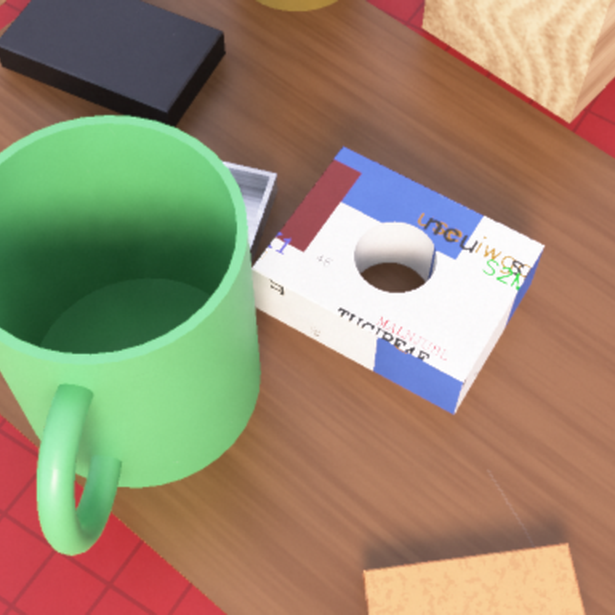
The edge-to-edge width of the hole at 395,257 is 3 cm.
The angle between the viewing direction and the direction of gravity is 29 degrees.
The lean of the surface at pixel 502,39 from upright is 0 degrees.
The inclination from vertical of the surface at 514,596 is 90 degrees.
